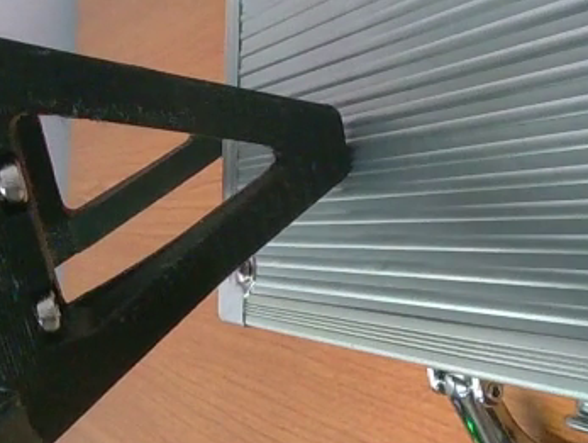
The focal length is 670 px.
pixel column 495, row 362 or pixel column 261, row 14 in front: pixel column 495, row 362
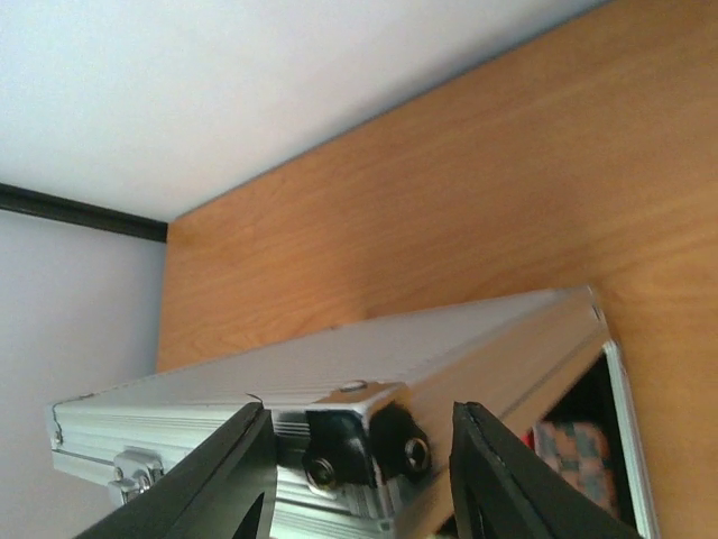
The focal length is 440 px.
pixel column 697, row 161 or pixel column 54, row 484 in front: pixel column 697, row 161
